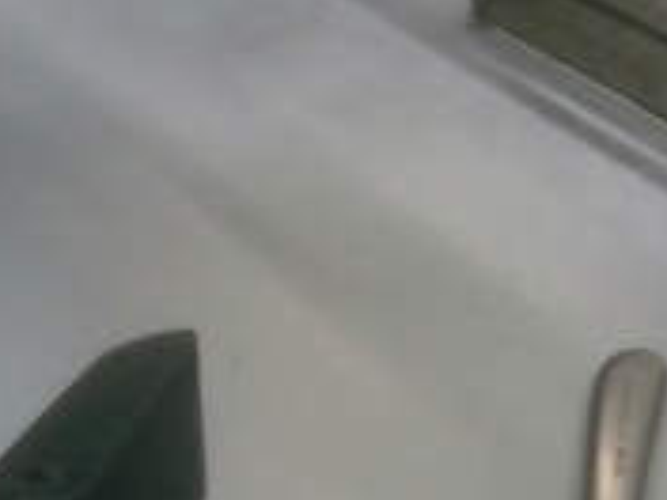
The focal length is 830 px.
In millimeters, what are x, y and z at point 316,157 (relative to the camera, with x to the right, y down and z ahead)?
(-5, -31, 286)

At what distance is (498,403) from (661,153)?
10.6 centimetres

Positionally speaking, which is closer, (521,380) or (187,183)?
(521,380)

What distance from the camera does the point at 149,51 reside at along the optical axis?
13.28 inches

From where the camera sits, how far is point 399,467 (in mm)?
209

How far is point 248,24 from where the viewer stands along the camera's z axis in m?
0.339

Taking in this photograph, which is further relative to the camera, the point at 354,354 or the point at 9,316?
the point at 9,316

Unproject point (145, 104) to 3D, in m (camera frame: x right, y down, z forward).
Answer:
(-0.069, -0.054, 0.318)

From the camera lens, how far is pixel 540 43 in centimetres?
29.5

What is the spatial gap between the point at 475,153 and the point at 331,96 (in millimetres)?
60

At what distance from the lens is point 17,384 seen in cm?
24.6

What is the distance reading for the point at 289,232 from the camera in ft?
0.874

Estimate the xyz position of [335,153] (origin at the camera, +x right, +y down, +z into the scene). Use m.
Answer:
(0.001, -0.032, 0.286)

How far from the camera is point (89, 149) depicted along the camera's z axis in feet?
1.006

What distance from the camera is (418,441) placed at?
0.699ft

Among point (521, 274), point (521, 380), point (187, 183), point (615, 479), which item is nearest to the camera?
point (615, 479)

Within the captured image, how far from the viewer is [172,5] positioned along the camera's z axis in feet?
1.163

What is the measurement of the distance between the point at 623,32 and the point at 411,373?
0.128 metres

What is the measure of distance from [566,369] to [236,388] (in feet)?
0.301

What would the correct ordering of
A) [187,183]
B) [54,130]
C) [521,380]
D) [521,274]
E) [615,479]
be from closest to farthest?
[615,479], [521,380], [521,274], [187,183], [54,130]

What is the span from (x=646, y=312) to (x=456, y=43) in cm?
13.4

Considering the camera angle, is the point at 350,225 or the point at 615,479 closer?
the point at 615,479

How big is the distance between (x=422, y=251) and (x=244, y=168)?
0.073 metres
